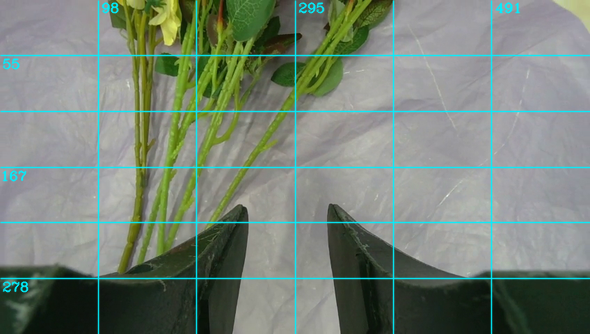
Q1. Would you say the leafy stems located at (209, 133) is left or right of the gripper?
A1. Left

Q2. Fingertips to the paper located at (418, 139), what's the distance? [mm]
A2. 118 mm

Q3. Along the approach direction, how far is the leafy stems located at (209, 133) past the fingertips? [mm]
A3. 69 mm

